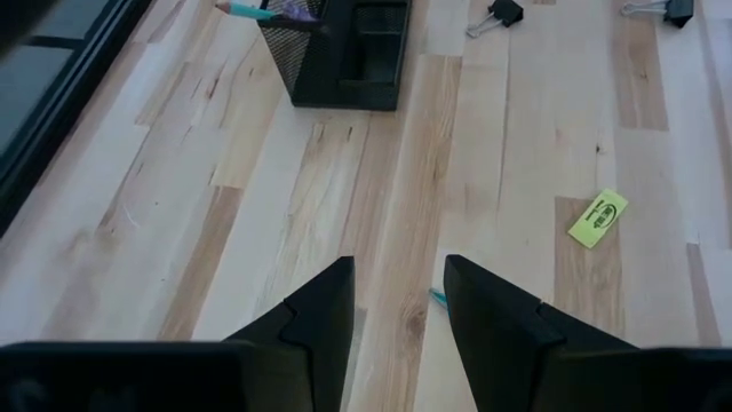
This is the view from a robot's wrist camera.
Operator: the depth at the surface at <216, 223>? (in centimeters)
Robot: The surface at <216, 223> sits about 32.7 cm away.
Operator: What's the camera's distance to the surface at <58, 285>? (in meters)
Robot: 0.321 m, roughly.
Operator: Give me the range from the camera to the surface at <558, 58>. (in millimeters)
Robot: Approximately 357 mm.
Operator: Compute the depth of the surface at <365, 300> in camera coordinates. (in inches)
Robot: Close to 11.1 in.
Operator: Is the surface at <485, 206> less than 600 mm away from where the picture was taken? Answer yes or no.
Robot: yes
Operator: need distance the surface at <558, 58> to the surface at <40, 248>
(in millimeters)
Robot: It comes to 522 mm.
